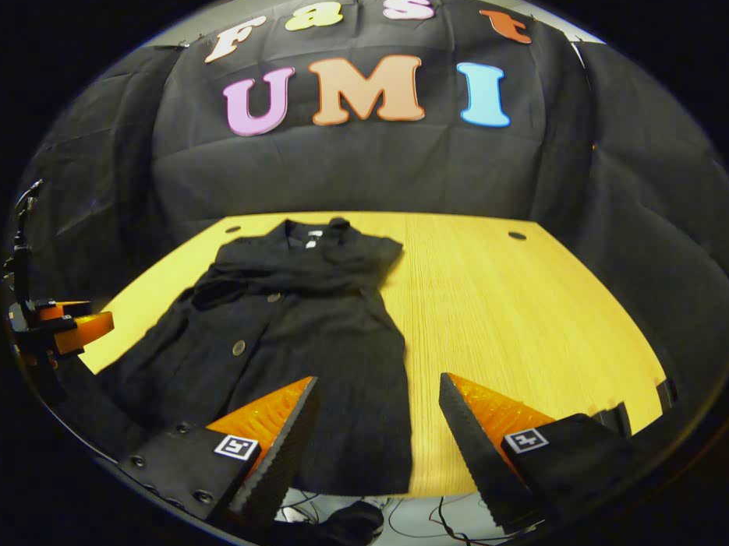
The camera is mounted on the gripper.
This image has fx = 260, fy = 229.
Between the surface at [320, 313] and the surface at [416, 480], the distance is 29.2 centimetres.
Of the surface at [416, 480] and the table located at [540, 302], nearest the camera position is the surface at [416, 480].
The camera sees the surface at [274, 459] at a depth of 6.4 centimetres.
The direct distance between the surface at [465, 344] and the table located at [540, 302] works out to 20.3 centimetres.
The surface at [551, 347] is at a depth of 28.8 centimetres.
